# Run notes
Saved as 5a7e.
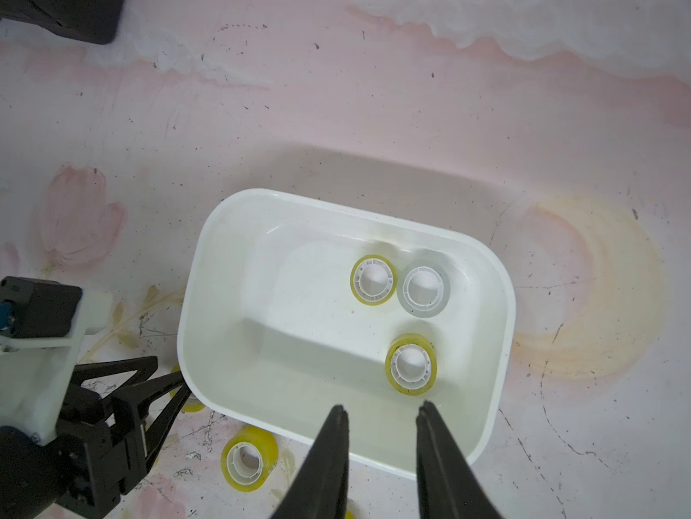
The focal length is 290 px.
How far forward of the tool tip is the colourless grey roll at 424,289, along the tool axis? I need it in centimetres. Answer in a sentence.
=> I'd say 15.5 centimetres.
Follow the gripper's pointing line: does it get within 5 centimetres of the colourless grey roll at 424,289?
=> no
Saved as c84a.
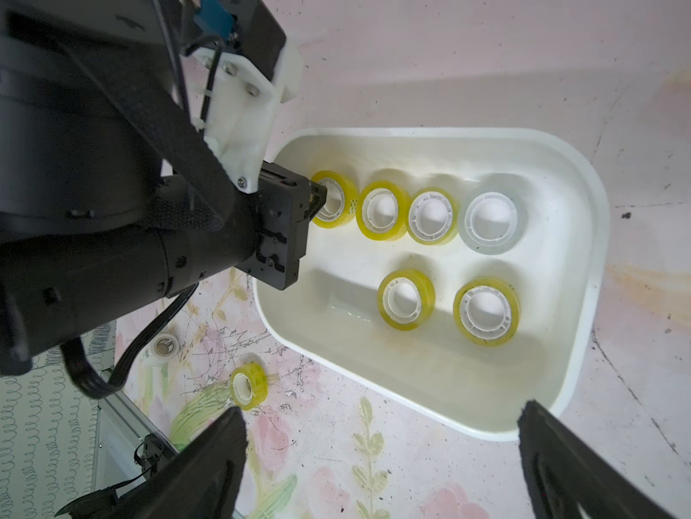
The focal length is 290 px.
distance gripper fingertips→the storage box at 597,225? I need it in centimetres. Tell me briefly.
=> Around 13.0 centimetres, I'd say.
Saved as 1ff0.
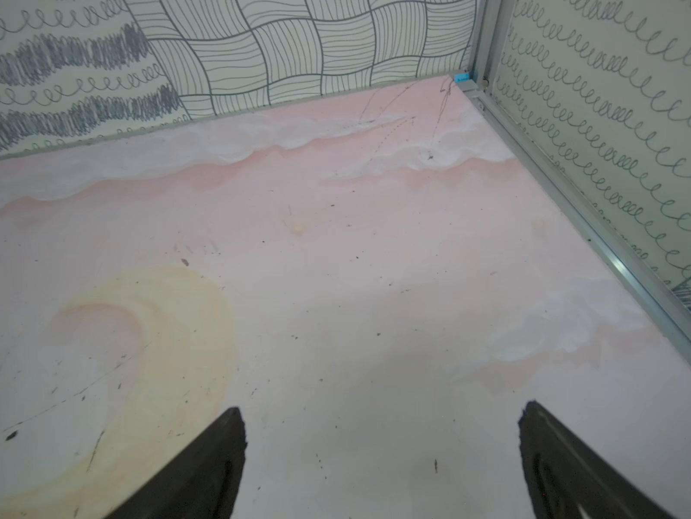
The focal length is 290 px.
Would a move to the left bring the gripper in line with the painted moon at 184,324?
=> yes
